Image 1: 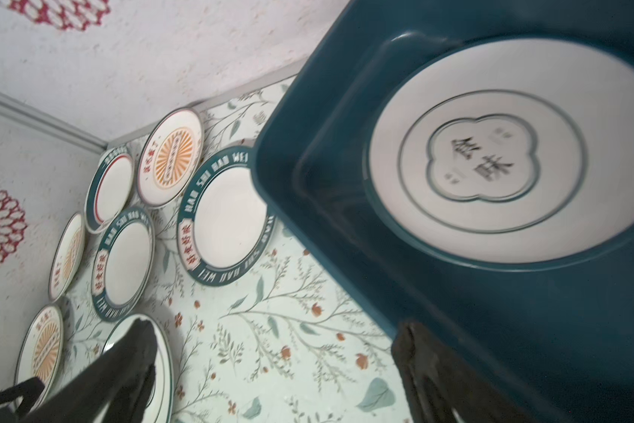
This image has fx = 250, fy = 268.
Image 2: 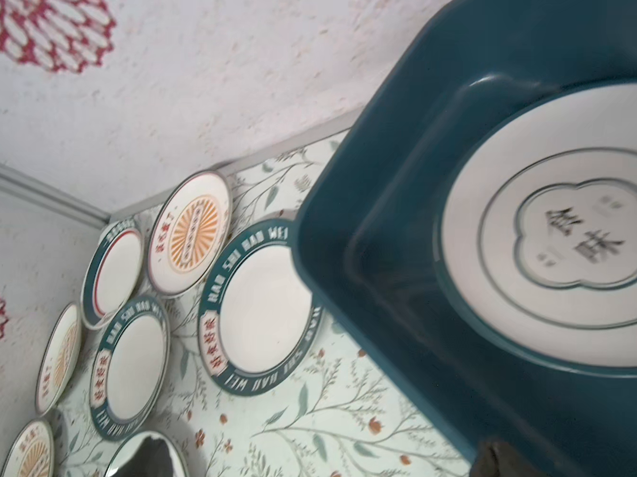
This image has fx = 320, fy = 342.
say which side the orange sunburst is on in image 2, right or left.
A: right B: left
B
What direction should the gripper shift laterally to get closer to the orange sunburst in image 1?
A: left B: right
A
